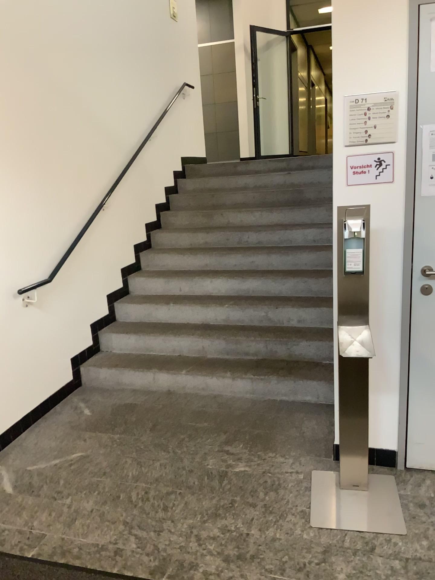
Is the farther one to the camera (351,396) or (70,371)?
(70,371)

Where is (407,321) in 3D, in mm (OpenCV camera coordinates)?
(900, 179, 2277)

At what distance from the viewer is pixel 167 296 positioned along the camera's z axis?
4.16 meters

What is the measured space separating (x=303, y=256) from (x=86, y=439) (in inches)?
93.2

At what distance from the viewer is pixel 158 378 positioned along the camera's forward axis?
3516 millimetres

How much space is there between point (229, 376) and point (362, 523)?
1506 millimetres

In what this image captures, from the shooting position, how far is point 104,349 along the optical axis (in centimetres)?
380

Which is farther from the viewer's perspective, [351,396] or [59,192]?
[59,192]

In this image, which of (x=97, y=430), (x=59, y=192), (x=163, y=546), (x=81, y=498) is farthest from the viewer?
(x=59, y=192)

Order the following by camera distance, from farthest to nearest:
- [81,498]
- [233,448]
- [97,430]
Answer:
[97,430] → [233,448] → [81,498]

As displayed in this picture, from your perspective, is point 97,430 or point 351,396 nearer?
point 351,396

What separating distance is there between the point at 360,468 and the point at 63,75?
317 cm

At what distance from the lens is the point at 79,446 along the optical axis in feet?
9.22

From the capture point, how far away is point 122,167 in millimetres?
4336

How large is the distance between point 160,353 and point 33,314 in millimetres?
985

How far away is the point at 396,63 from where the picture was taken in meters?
2.01

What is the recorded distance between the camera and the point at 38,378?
316 cm

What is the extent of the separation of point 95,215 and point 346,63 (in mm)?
2359

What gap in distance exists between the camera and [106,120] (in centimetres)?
405

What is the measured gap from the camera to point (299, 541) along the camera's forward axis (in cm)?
201

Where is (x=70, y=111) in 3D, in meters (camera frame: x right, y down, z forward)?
(-1.06, -1.25, 3.51)

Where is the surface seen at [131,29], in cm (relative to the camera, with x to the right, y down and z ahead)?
(-79, -237, 451)

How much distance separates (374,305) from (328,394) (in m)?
1.14
